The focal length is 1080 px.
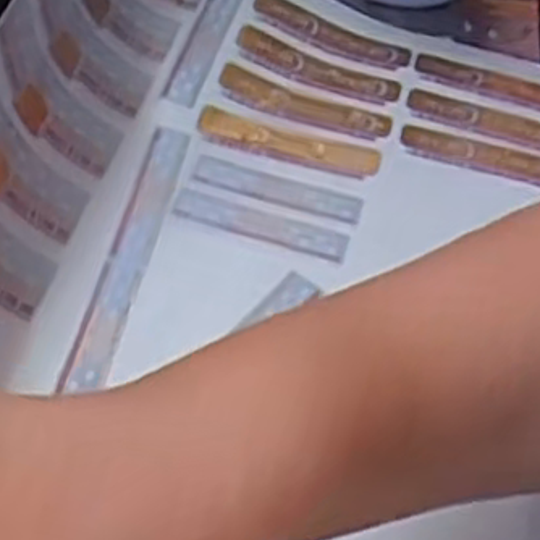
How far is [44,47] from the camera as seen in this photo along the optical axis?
498mm

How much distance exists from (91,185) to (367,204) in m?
0.134

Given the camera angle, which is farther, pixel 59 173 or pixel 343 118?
pixel 343 118

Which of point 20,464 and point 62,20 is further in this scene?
point 62,20

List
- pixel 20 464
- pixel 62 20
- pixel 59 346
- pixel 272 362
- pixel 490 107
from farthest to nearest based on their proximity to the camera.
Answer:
pixel 490 107 → pixel 62 20 → pixel 59 346 → pixel 272 362 → pixel 20 464

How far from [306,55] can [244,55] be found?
0.037 m

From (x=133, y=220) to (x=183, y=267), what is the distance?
34mm

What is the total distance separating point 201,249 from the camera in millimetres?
493

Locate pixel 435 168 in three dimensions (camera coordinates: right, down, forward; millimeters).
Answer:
(84, -52, 546)

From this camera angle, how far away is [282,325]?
28.3 cm

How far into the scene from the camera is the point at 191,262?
0.486 meters

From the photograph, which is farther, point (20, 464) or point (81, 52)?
point (81, 52)

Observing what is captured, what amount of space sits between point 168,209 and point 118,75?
83 millimetres

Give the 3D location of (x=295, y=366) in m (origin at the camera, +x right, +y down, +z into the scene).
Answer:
(0.006, 0.023, 0.265)

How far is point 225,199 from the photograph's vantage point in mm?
513

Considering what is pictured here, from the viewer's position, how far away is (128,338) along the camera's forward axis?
0.455 meters

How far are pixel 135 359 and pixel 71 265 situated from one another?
0.181 ft

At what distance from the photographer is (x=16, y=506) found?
20.1cm

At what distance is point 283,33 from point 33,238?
7.68 inches

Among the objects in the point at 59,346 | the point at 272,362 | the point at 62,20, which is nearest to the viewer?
the point at 272,362

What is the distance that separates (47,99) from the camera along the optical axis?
0.498 meters

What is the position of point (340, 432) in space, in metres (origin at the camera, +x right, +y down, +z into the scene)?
(0.016, 0.036, 0.249)

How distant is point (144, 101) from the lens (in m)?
0.542
